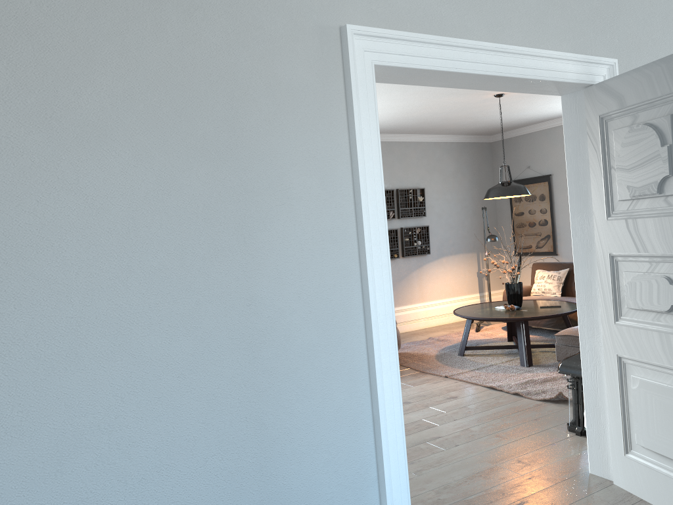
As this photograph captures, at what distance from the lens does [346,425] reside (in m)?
2.17

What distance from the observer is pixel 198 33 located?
1.92 meters

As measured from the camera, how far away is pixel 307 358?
210cm

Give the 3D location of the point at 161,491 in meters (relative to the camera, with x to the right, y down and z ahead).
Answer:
(-0.55, 0.76, 1.82)

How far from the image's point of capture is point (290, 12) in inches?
82.4

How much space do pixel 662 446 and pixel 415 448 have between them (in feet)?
4.99

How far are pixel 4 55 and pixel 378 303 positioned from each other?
1.46 m

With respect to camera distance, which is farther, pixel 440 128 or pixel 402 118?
pixel 440 128

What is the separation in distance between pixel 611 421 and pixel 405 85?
3.45 m

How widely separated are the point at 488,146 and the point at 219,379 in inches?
310

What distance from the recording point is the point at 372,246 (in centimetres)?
223

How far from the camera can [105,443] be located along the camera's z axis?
174 centimetres

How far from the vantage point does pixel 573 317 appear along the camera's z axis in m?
6.44

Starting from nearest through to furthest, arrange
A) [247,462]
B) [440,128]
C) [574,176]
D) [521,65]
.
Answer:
[247,462], [521,65], [574,176], [440,128]

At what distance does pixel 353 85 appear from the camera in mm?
2173

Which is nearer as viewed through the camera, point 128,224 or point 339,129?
point 128,224

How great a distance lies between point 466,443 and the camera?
149 inches

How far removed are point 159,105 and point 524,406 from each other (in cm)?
367

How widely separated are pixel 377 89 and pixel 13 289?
4320 mm

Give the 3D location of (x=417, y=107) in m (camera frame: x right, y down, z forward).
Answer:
(0.89, -1.55, 6.39)

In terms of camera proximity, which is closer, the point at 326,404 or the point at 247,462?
the point at 247,462

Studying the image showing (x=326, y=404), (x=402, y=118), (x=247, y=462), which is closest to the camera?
(x=247, y=462)

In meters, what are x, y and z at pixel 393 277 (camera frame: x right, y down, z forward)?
(0.78, 0.40, 8.04)
